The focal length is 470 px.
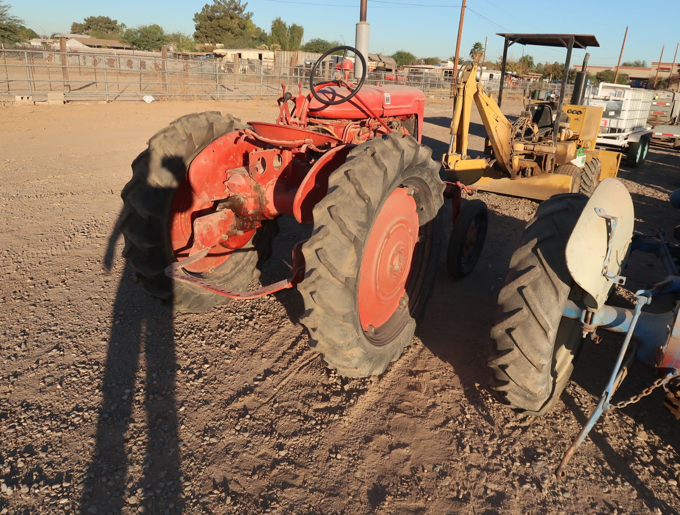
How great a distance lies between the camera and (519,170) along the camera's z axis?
7.61 meters

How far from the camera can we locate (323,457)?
251 centimetres

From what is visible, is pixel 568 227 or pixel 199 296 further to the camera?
pixel 199 296

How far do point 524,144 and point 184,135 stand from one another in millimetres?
5890

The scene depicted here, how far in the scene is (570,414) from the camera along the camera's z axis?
2.84 metres

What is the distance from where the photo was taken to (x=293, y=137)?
327 cm

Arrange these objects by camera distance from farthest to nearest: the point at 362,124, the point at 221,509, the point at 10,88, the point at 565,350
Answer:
1. the point at 10,88
2. the point at 362,124
3. the point at 565,350
4. the point at 221,509

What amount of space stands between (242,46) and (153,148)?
58.2 meters

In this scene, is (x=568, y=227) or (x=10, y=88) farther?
(x=10, y=88)

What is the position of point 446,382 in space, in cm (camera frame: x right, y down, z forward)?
(72, 84, 314)

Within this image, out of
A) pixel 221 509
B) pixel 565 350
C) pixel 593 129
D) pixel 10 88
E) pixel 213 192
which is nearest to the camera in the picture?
pixel 221 509

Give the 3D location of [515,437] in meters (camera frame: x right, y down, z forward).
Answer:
(1.01, 1.03, 2.68)

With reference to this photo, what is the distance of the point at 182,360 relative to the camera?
3.27 metres

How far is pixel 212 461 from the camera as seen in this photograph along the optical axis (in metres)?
2.46

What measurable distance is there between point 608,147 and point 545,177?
282 inches

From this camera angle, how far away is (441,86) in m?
31.4

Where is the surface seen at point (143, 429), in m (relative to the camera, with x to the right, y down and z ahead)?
(-1.11, 0.97, 2.63)

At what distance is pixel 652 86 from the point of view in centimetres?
4032

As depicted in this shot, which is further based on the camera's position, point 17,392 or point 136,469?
point 17,392

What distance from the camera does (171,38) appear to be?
58.4 meters

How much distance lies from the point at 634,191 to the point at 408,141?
26.6 ft

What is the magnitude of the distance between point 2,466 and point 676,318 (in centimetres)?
338

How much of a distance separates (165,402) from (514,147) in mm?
6442
